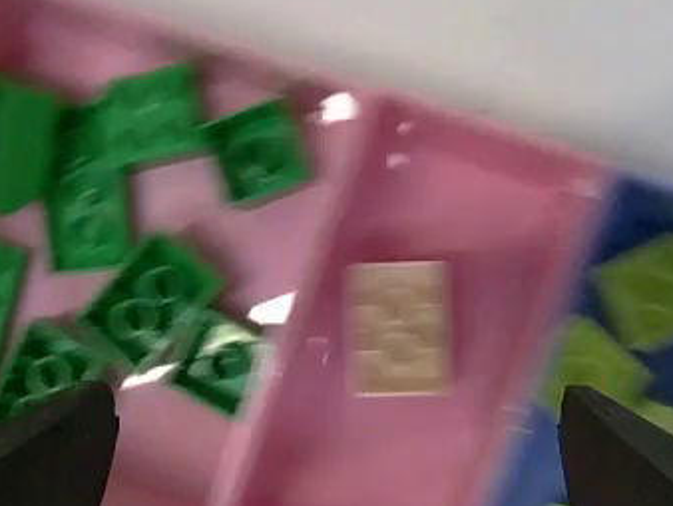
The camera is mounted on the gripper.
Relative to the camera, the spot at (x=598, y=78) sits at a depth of 303 millimeters.
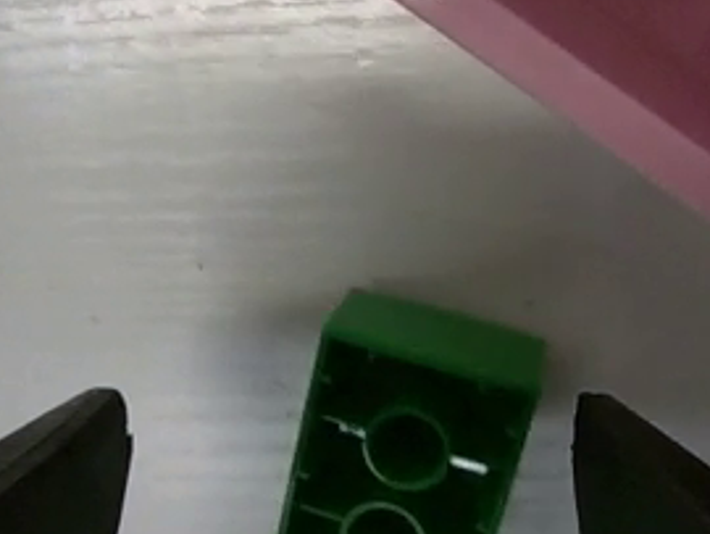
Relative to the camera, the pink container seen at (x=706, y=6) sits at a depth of 141 millimeters.
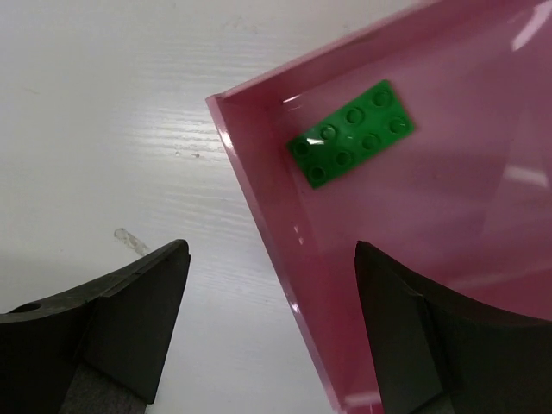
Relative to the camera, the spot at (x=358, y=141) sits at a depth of 189 millimeters.
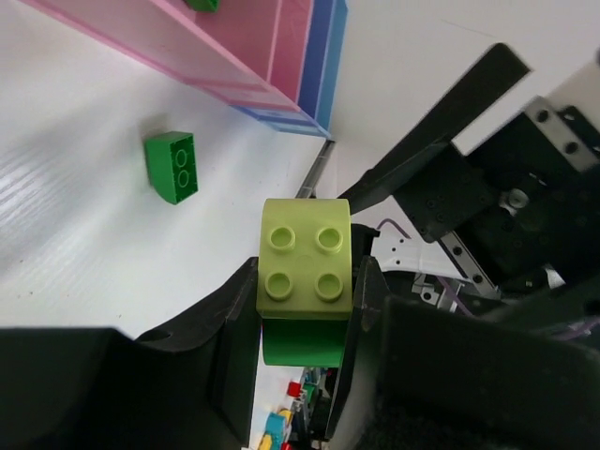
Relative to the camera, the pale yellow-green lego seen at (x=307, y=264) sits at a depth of 124 millimeters.
